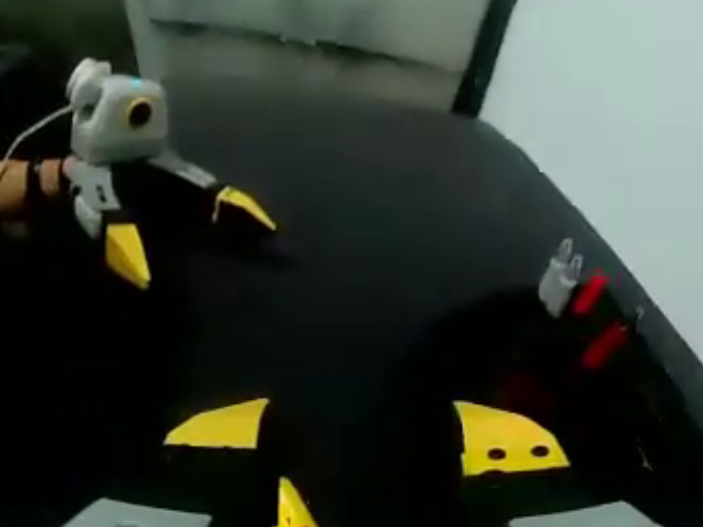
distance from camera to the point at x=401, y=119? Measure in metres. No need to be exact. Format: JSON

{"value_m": 0.77}

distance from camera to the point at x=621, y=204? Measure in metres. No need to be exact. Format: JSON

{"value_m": 0.55}

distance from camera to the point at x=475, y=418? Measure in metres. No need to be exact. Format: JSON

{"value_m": 0.10}

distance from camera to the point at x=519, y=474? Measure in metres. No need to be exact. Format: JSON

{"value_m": 0.07}

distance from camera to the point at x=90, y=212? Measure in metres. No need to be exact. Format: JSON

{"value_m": 0.27}

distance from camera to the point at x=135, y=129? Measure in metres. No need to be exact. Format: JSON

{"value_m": 0.30}

